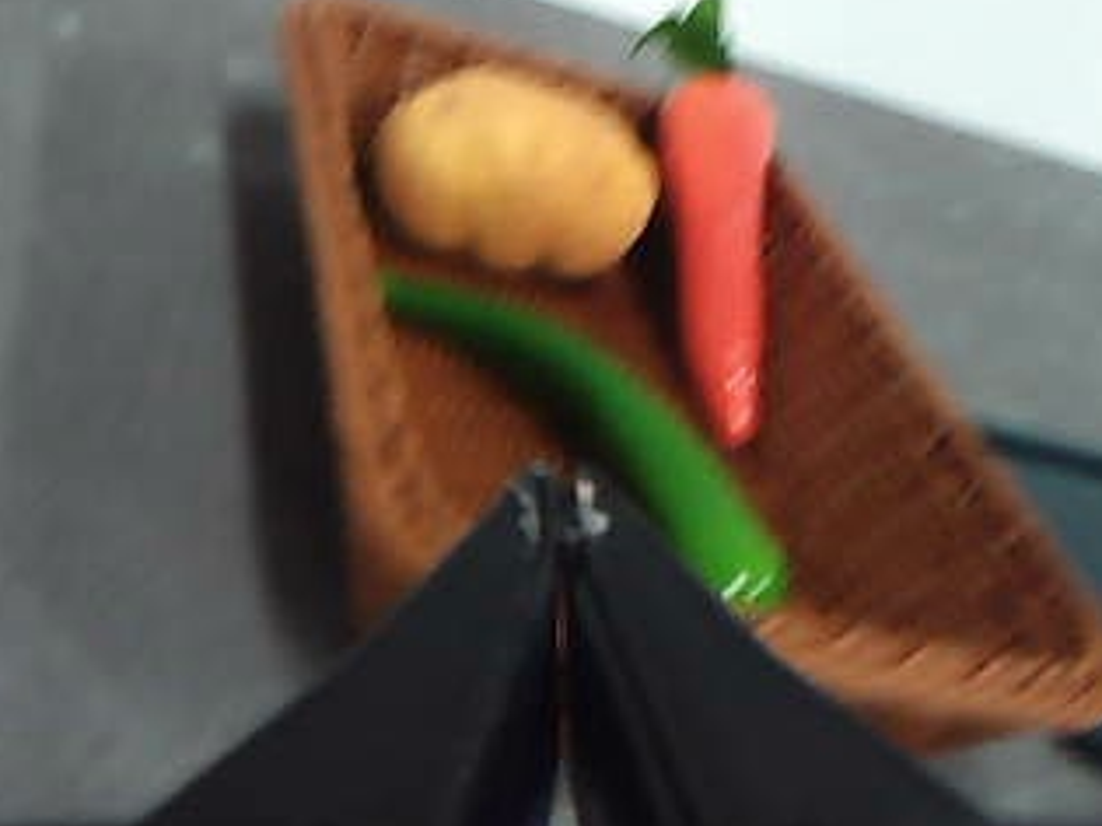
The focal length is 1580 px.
Getting the carrot to the potato means moving it which way on screen, right or left?
=> left
i want the pepper near (631, 428) where the potato near (502, 166) is. how far left/right, up/down and forward/back in camera terms? I need it in cm.
=> left: 3.7 / up: 7.2 / forward: 6.4
If the carrot near (718, 120) marks the destination, how far should the brown wicker basket near (942, 617) travel left/right, up/down and forward/back as the camera sees it? I need it in cm.
=> left: 4.4 / up: 13.5 / forward: 13.4
Is the potato narrow enough for the jaws at an opening of 10 centimetres?
=> yes
